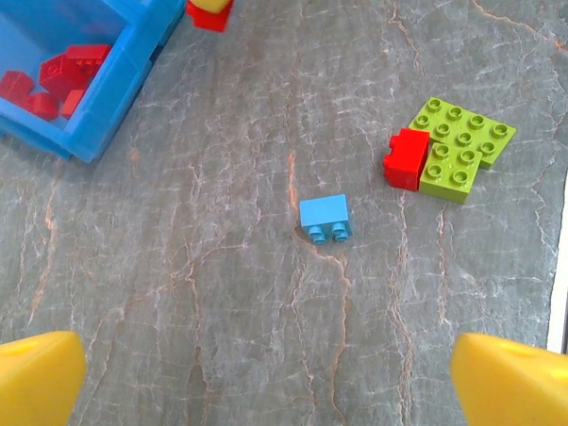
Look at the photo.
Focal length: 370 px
<question>Which way must the camera pan, left or right, for the small red brick at (405,160) to arrive at the middle of the frame?</question>
<answer>Right</answer>
<question>To get farther from the small red brick at (405,160), which way should the gripper slide sideways in the camera's view, left or right?</question>
<answer>Left</answer>
